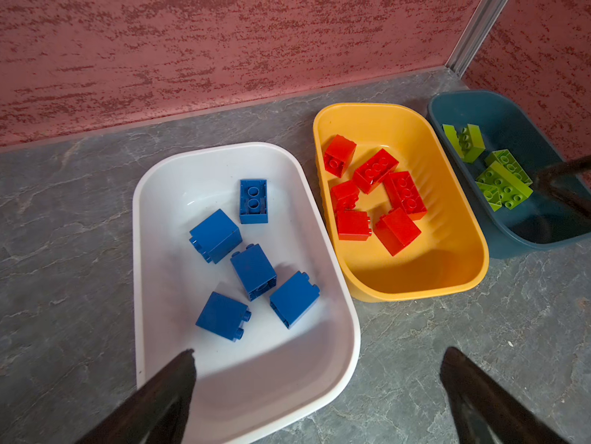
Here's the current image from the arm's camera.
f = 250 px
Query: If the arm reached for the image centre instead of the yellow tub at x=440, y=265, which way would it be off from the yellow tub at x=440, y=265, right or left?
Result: left
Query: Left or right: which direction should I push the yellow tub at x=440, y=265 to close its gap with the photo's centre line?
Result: left
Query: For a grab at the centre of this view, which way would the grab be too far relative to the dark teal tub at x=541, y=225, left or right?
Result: left
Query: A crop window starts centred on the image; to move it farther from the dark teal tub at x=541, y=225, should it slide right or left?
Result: left
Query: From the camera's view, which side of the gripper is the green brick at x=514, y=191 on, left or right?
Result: right
